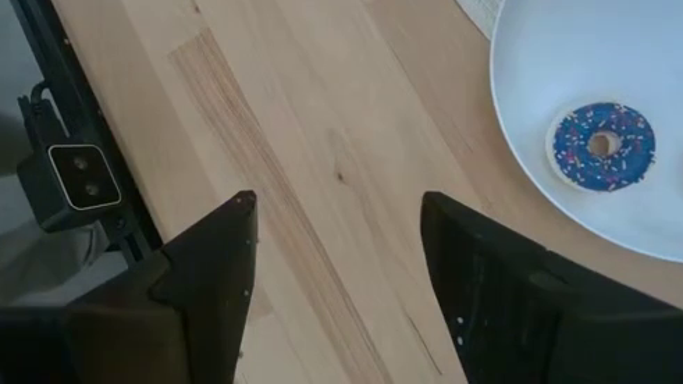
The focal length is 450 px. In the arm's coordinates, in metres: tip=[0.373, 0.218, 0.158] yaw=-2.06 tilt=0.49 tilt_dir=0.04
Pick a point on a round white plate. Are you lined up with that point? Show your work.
Round white plate: pixel (626, 14)
Spot straight below the gripper: (395, 178)
Offset right in the image ≈ 0.125 m
Offset up in the image ≈ 0.090 m
Image right, in the arm's axes = (cos(yaw), sin(yaw)) = (cos(-2.06), sin(-2.06)) = (-0.470, -0.883)
Image up, in the arm's axes = (-sin(yaw), cos(yaw)) = (0.883, -0.470)
Move = offset right · image right + offset up · image up = 0.125 · (-0.470, -0.883) + 0.090 · (0.883, -0.470) = (0.021, -0.153) m
Goal = tip + move = (0.373, 0.218) + (0.021, -0.153) = (0.394, 0.065) m
Distance to move = √(0.021² + (-0.153)²) = 0.154 m
Lined up (within 0.02 m)? 0.154 ≥ 0.02, so no
